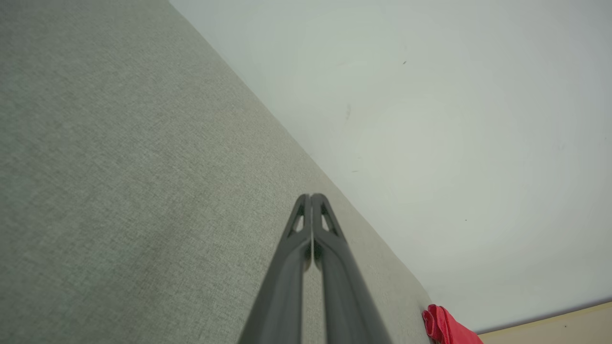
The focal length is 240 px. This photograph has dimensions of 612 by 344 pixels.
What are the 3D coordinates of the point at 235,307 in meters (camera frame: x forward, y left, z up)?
(0.164, 0.048, -0.100)

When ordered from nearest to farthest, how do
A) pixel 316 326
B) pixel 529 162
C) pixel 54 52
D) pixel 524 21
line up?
1. pixel 54 52
2. pixel 316 326
3. pixel 524 21
4. pixel 529 162

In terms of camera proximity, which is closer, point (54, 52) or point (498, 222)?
point (54, 52)

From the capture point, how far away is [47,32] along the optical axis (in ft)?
0.510

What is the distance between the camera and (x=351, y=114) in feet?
1.928

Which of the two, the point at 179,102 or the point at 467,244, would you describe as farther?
the point at 467,244

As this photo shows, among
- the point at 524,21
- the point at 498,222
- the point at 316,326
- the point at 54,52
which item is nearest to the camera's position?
the point at 54,52

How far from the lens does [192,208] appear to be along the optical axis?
0.177m

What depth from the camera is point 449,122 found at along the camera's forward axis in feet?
1.905

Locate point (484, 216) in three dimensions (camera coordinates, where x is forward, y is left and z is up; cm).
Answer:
(74.0, -57.8, -16.5)

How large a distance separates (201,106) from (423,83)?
19.51 inches

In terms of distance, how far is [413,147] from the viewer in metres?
0.626

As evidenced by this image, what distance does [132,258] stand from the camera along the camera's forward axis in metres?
0.132

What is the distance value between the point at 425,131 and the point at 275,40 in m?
0.424

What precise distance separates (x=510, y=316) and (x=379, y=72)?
4.332ft

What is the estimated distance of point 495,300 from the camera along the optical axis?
990mm

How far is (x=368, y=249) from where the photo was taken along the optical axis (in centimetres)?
39.5

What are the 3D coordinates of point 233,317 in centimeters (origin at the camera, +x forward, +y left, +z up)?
(15.9, 4.9, -10.5)

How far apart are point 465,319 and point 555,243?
558 mm

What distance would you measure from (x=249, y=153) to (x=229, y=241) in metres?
0.110

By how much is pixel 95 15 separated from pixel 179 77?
0.083m

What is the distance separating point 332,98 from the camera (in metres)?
0.569

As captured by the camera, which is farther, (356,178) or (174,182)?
(356,178)
